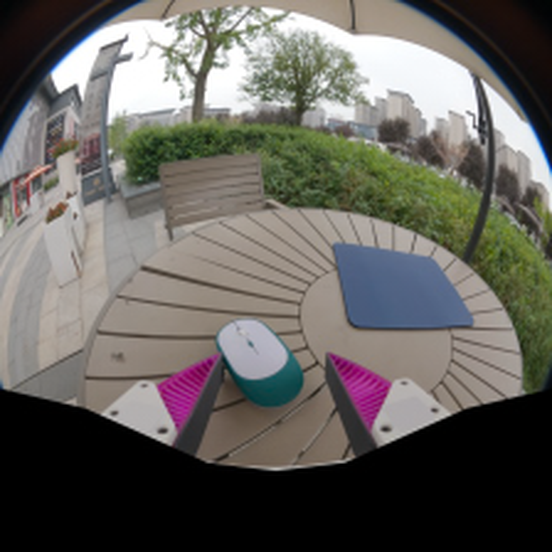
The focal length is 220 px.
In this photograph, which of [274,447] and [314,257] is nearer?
[274,447]

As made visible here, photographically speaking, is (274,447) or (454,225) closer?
(274,447)

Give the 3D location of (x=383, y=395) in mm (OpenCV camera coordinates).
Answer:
(54, 61, 86)

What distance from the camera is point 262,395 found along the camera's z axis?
147 millimetres

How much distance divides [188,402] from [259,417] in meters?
0.093

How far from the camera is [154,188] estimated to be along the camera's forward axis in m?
2.277

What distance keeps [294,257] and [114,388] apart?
327 millimetres

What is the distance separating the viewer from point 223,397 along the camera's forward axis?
0.551 feet

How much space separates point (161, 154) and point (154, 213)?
0.870 m

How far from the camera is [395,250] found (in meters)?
0.417

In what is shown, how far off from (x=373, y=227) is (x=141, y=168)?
3.080 m

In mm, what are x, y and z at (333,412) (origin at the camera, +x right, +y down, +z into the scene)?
(53, 126, 163)

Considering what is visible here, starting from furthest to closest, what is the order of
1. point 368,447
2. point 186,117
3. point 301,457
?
point 186,117, point 301,457, point 368,447

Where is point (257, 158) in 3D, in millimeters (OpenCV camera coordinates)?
(-88, -543, 904)

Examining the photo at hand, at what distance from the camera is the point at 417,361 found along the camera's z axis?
20.1 centimetres

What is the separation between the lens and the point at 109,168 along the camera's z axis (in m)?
2.800

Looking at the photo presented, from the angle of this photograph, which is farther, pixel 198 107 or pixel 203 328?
pixel 198 107

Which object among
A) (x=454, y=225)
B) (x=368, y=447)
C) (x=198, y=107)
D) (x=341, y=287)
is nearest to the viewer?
(x=368, y=447)

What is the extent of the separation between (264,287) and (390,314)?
179 mm

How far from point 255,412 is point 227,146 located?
349.2 centimetres

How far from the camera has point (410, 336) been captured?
23.3 centimetres

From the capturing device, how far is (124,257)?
161.0 centimetres

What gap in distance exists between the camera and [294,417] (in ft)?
0.518
